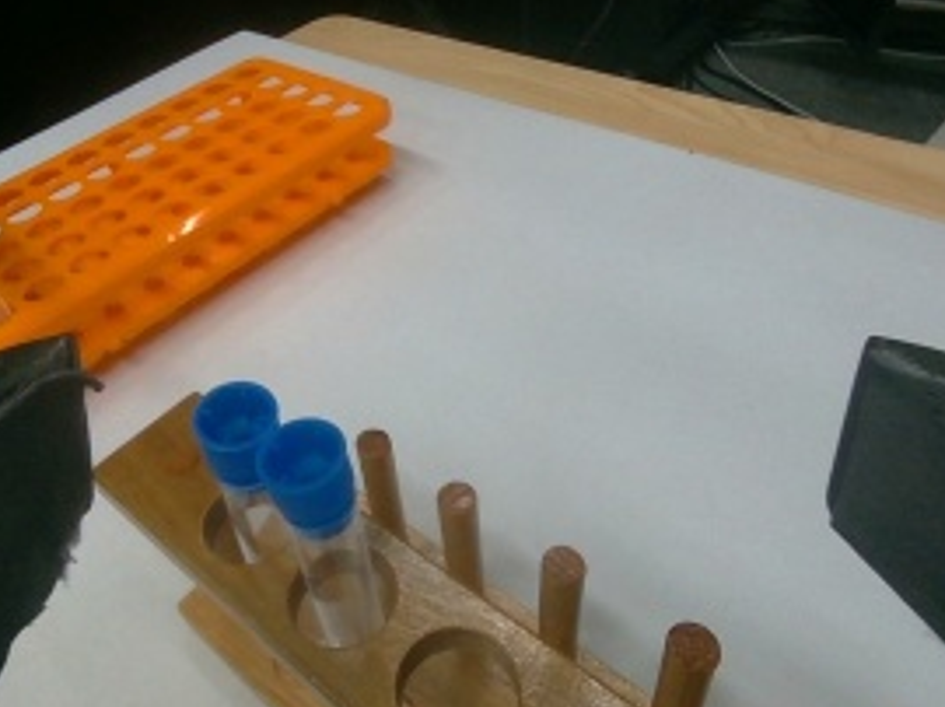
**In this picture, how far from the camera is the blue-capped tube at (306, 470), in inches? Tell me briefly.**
It's about 5.4 inches away.

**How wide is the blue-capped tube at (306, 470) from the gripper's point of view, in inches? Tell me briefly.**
Looks like 0.5 inches.

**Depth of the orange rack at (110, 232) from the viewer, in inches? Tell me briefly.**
13.7 inches or so.

